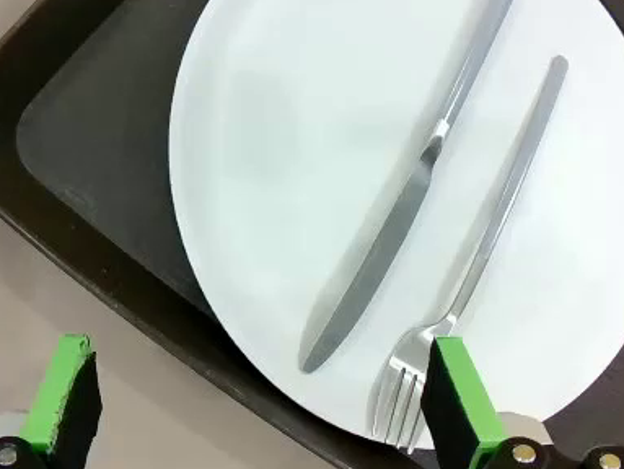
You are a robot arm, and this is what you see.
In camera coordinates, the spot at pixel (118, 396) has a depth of 23 cm.
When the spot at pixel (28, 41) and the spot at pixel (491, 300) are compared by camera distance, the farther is the spot at pixel (491, 300).
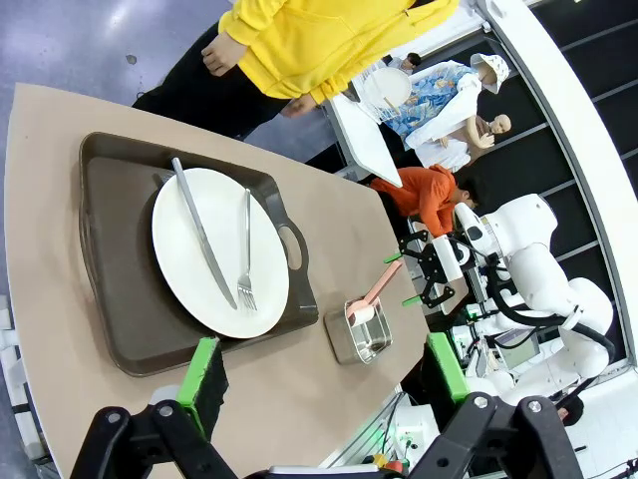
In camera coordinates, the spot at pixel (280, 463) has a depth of 44 cm.
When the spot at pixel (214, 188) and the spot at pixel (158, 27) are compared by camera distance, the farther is the spot at pixel (158, 27).
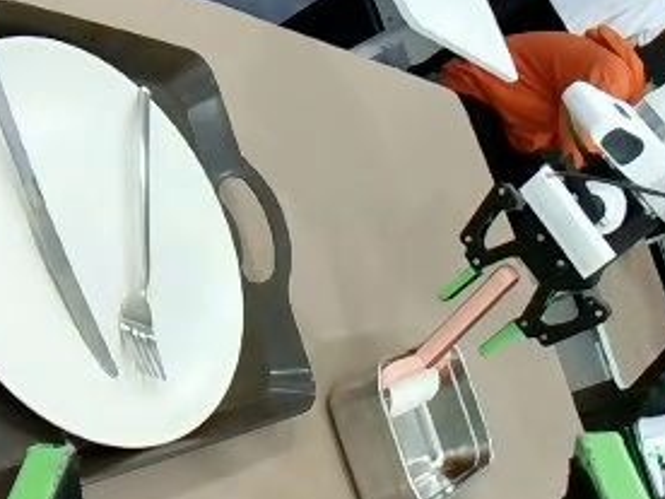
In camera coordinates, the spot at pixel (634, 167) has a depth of 58 cm.
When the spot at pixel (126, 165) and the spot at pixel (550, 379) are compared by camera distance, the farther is the spot at pixel (550, 379).
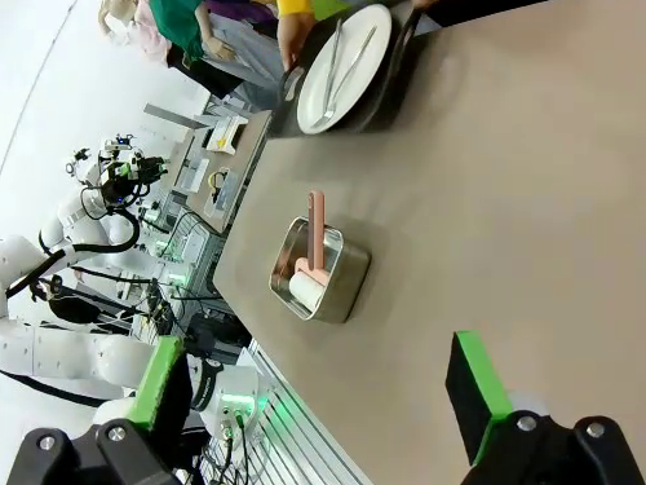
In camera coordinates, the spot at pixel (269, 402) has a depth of 102 cm.
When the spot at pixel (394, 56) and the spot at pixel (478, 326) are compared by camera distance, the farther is the spot at pixel (394, 56).
